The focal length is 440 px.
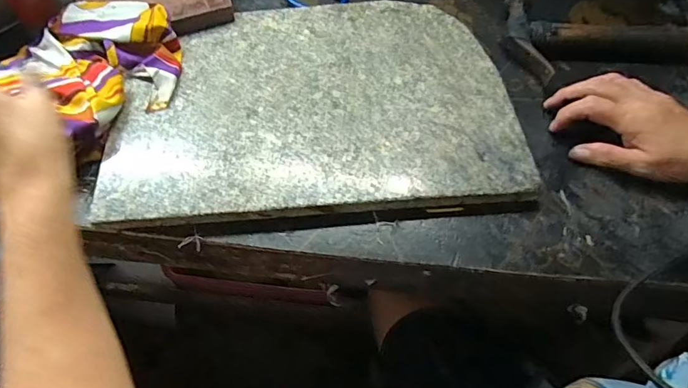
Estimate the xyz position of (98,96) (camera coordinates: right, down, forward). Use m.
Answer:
(-0.244, -0.097, 0.407)

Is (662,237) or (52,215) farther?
(662,237)

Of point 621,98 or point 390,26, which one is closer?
point 621,98

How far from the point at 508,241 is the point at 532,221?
31 millimetres

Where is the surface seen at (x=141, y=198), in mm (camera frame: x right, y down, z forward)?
(-187, 4, 382)

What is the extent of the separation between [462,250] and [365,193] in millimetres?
96

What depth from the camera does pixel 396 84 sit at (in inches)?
18.11

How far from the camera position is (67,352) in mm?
244

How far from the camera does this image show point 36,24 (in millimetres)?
479

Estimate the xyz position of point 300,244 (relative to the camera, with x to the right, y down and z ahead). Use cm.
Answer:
(-4.1, 4.5, 38.8)

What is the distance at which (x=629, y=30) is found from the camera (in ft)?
1.633

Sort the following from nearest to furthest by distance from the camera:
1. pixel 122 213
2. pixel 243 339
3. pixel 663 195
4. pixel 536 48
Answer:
pixel 122 213, pixel 663 195, pixel 536 48, pixel 243 339

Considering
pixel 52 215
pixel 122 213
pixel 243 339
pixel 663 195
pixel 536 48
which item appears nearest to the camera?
pixel 52 215

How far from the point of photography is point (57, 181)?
0.284 meters

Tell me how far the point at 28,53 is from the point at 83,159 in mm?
164

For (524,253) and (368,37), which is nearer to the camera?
(524,253)

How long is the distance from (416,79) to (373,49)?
0.202 feet

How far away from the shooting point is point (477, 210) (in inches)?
16.11

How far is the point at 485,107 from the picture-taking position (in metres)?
0.446

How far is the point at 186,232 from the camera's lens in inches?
15.29

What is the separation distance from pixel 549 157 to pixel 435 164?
4.53 inches

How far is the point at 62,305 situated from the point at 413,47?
1.344 feet

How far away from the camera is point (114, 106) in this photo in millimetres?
414
